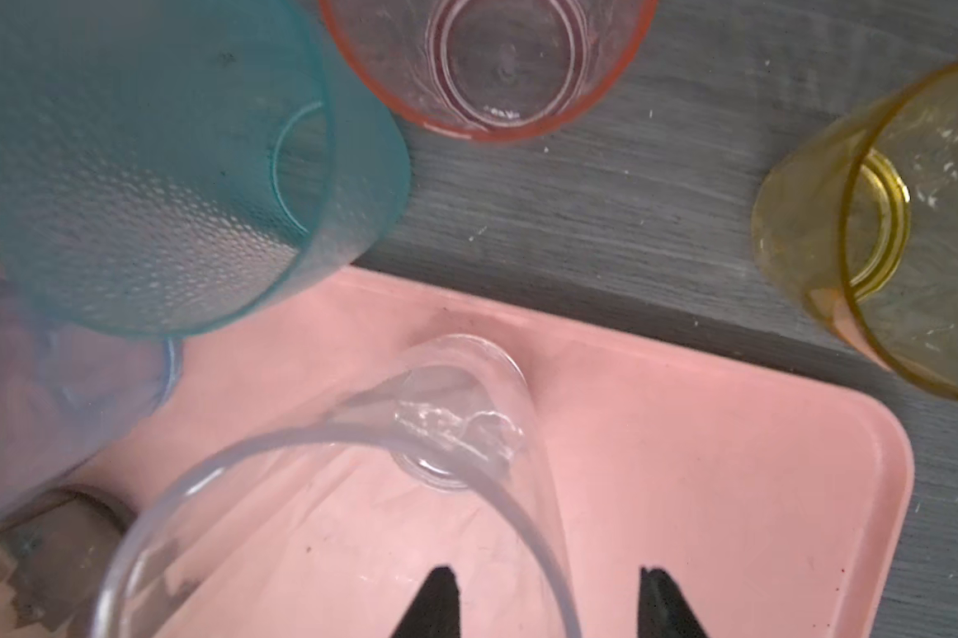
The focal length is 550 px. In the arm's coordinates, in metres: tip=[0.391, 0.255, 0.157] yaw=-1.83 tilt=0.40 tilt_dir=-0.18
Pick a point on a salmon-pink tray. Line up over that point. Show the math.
Salmon-pink tray: pixel (732, 475)
Where the gripper would land: (546, 594)
Error right in the image ≈ 0.074 m
Error up in the image ≈ -0.038 m (as if seen from straight overhead; perspective puts the point's pixel above the landing spot)
Image right, in the arm's axes = (cos(yaw), sin(yaw)) = (cos(-1.83), sin(-1.83)) = (-0.256, -0.967)
Image up, in the arm's axes = (-sin(yaw), cos(yaw)) = (0.967, -0.256)
Move = error right × image right + error up × image up = 0.074 × (-0.256, -0.967) + (-0.038) × (0.967, -0.256) = (-0.056, -0.062) m
New position = tip + move = (0.391, 0.255) + (-0.056, -0.062) = (0.335, 0.193) m
Length of the move = √((-0.056)² + (-0.062)²) = 0.084 m
Lined up already (within 0.02 m)? 0.084 ≥ 0.02, so no
